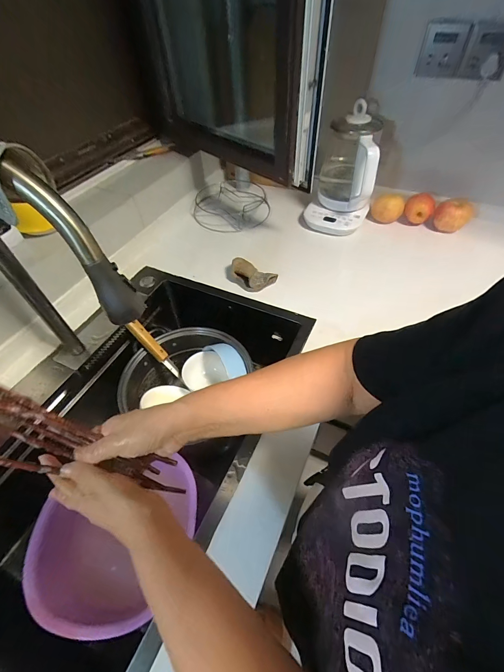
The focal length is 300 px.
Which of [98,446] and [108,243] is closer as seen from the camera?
[98,446]

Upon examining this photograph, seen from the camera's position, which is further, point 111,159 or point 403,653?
point 111,159

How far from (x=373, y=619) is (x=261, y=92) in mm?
1039

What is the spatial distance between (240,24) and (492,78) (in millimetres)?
603

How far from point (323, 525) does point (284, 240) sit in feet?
2.326

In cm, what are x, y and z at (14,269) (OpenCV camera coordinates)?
(-34.7, -9.7, 44.2)

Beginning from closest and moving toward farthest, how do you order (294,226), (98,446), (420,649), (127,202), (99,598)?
(420,649), (98,446), (99,598), (127,202), (294,226)

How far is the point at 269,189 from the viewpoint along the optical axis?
36.01 inches

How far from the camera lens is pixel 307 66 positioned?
0.493 metres

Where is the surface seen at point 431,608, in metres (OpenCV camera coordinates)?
(0.103, 0.156, 0.173)

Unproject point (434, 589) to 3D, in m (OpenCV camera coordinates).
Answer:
(0.107, 0.149, 0.177)

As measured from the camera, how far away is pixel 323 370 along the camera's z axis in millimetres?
322

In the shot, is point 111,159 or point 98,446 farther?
point 111,159

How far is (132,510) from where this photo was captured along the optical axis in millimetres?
277

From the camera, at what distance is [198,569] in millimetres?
266

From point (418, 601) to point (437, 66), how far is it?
1064mm

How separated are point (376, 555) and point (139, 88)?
3.719 feet

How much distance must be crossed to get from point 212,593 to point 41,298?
484 mm

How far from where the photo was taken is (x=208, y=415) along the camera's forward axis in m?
0.313

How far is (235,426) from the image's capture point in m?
0.324

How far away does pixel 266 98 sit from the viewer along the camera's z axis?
82.7cm

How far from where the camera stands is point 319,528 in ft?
0.978

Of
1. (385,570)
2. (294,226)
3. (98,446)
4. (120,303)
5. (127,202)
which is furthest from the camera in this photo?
(294,226)
